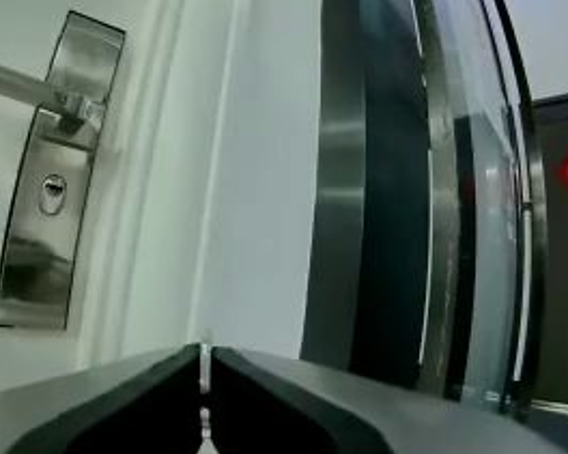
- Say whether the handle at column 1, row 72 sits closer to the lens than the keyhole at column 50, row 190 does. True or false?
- true
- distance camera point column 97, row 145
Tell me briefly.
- It's 28.1 cm away.
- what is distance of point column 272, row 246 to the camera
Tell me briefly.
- It's about 42.3 cm away.
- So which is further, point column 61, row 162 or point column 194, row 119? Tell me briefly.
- Point column 194, row 119 lies farther out.
